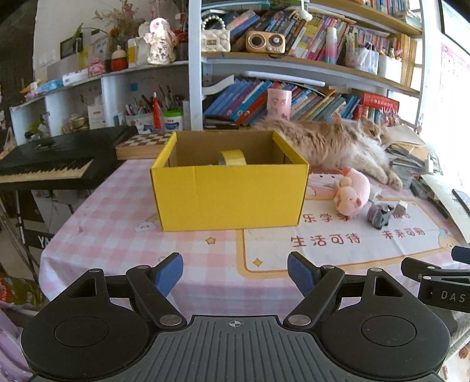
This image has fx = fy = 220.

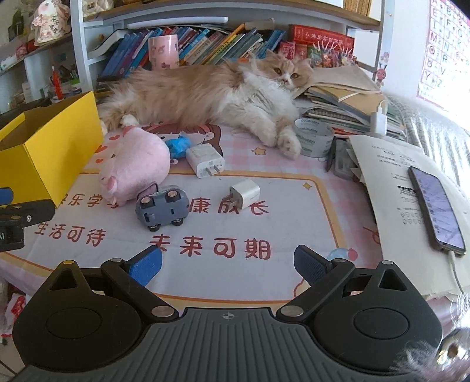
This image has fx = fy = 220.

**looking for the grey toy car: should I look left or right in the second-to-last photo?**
right

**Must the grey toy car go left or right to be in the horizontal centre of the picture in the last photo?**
right

